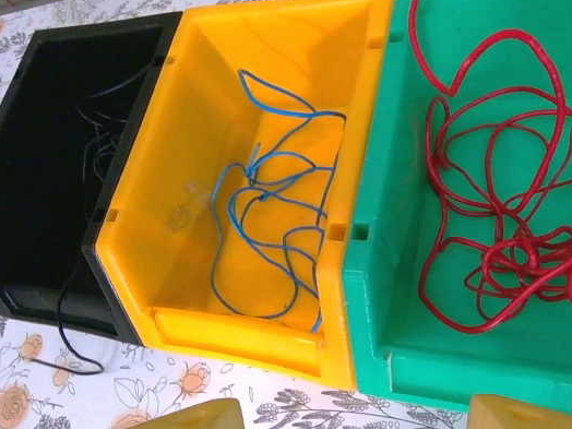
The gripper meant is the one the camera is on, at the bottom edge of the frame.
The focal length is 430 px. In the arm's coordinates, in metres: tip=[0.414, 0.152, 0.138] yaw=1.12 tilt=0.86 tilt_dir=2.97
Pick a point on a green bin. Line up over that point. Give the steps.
Green bin: at (489, 374)
Spot straight below the gripper: (434, 418)
Offset right in the image ≈ 0.028 m
Offset up in the image ≈ 0.015 m
Image right, in the arm's axes = (cos(yaw), sin(yaw)) = (cos(1.12), sin(1.12)) = (0.436, 0.900)
Image up, in the arm's axes = (-sin(yaw), cos(yaw)) = (-0.900, 0.436)
Move = offset right × image right + offset up × image up = 0.028 × (0.436, 0.900) + 0.015 × (-0.900, 0.436) = (-0.001, 0.032) m
Goal = tip + move = (0.414, 0.152) + (-0.001, 0.032) = (0.413, 0.184) m
Length of the move = √((-0.001)² + 0.032²) = 0.032 m
Lined up to begin with (within 0.02 m)? 0.032 ≥ 0.02, so no
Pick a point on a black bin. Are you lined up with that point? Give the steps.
Black bin: at (52, 304)
Spot straight below the gripper: (434, 418)
Offset right in the image ≈ -0.214 m
Offset up in the image ≈ 0.068 m
Image right, in the arm's axes = (cos(yaw), sin(yaw)) = (cos(1.12), sin(1.12)) = (0.436, 0.900)
Image up, in the arm's axes = (-sin(yaw), cos(yaw)) = (-0.900, 0.436)
Move = offset right × image right + offset up × image up = -0.214 × (0.436, 0.900) + 0.068 × (-0.900, 0.436) = (-0.155, -0.163) m
Goal = tip + move = (0.414, 0.152) + (-0.155, -0.163) = (0.259, -0.011) m
Length of the move = √((-0.155)² + (-0.163)²) = 0.225 m
Lined up (within 0.02 m)? 0.225 ≥ 0.02, so no
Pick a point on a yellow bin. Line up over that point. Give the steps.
Yellow bin: at (276, 36)
Spot straight below the gripper: (434, 418)
Offset right in the image ≈ -0.057 m
Offset up in the image ≈ 0.194 m
Image right, in the arm's axes = (cos(yaw), sin(yaw)) = (cos(1.12), sin(1.12)) = (0.436, 0.900)
Image up, in the arm's axes = (-sin(yaw), cos(yaw)) = (-0.900, 0.436)
Move = offset right × image right + offset up × image up = -0.057 × (0.436, 0.900) + 0.194 × (-0.900, 0.436) = (-0.199, 0.033) m
Goal = tip + move = (0.414, 0.152) + (-0.199, 0.033) = (0.215, 0.185) m
Length of the move = √((-0.199)² + 0.033²) = 0.202 m
Lined up to begin with (within 0.02 m)? 0.202 ≥ 0.02, so no
